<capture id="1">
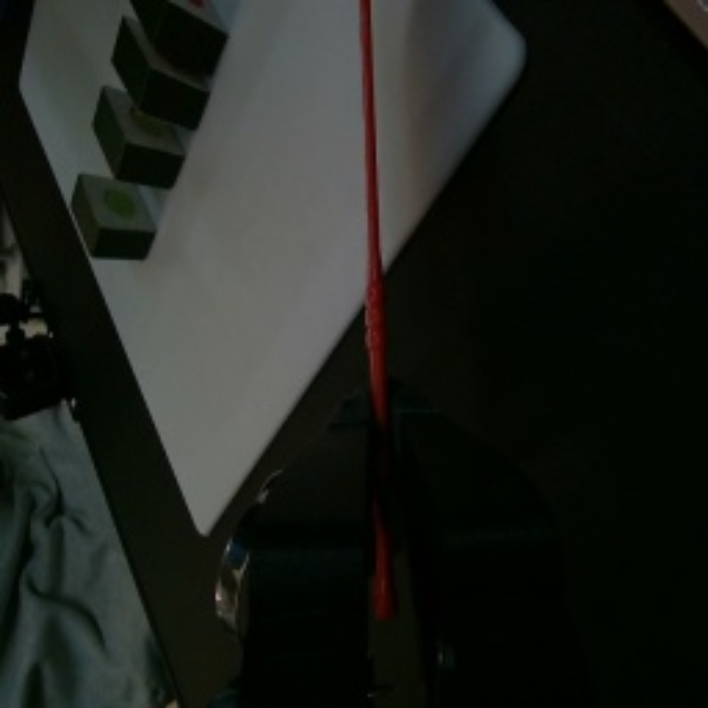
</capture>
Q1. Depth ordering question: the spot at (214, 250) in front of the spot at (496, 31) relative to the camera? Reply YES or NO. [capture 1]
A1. NO

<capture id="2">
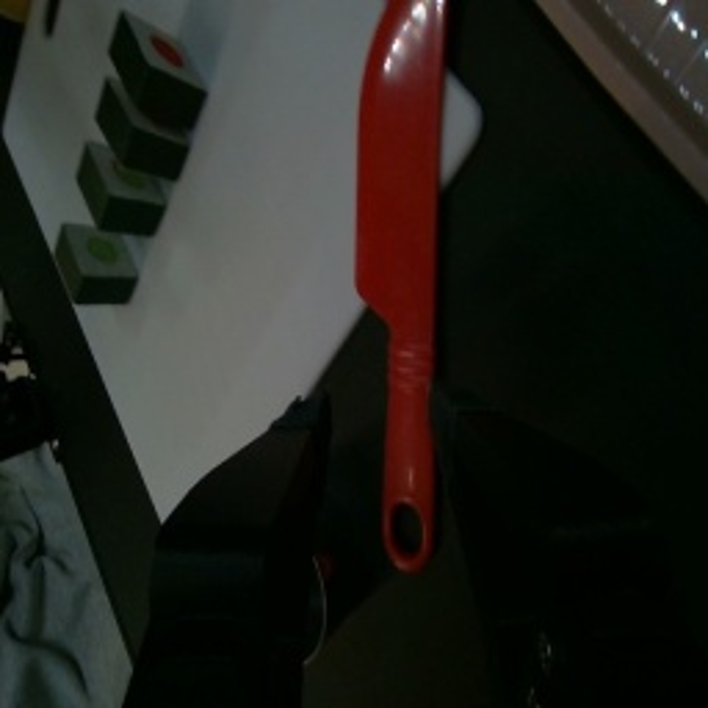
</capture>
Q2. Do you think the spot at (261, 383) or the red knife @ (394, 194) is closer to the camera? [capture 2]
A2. red knife @ (394, 194)

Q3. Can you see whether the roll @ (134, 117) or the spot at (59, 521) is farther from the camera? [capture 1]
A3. spot at (59, 521)

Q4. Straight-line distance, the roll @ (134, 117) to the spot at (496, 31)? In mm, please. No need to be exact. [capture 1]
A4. 200

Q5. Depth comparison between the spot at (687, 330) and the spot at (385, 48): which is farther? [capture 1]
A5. spot at (385, 48)

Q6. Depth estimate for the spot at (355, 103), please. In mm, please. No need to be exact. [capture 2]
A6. 192

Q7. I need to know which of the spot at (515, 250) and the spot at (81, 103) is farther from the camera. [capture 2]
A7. spot at (81, 103)

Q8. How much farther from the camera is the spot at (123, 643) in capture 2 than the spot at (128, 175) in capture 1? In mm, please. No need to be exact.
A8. 93

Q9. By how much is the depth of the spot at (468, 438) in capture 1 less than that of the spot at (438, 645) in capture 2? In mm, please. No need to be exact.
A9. 83

